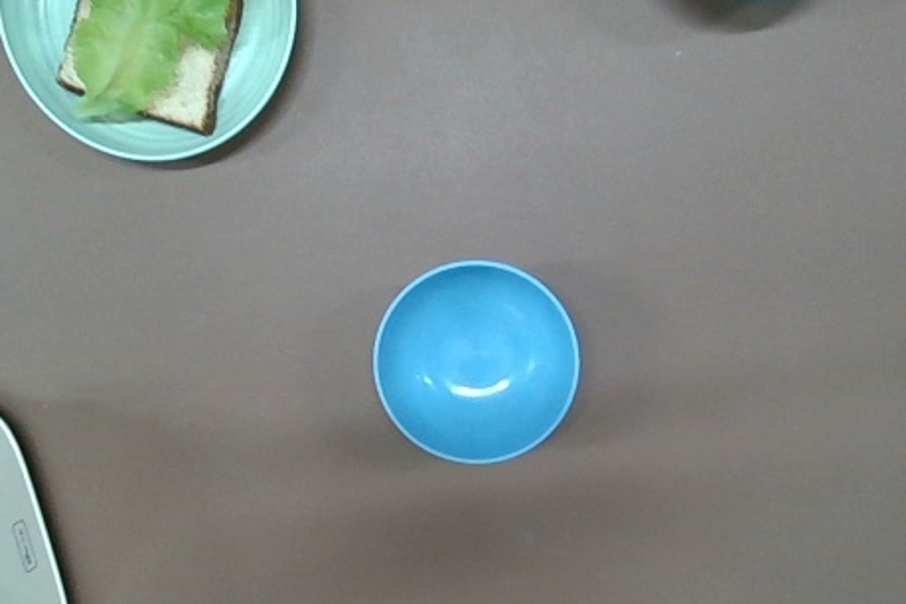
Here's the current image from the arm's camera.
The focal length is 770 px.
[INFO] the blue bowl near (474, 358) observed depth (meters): 0.539
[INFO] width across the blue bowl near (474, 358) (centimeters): 13.6
